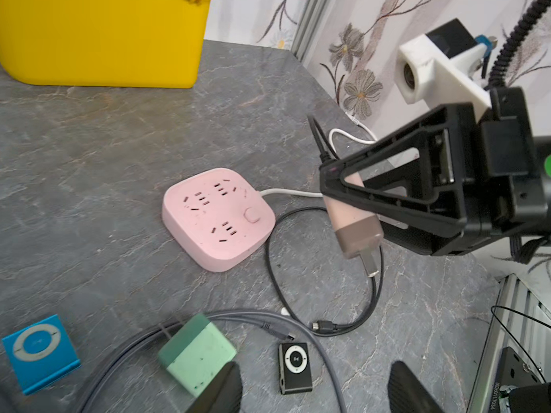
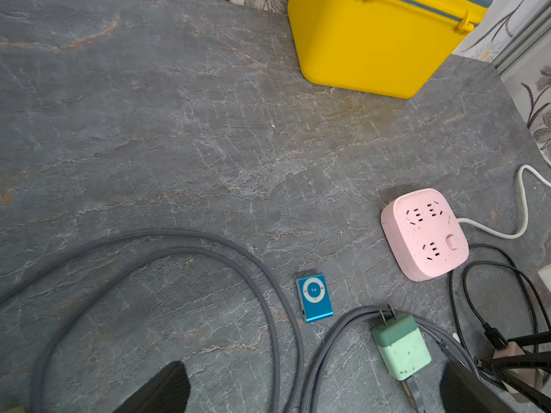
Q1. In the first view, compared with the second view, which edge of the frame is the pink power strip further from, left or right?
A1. right

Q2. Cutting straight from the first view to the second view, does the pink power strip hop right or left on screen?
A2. right

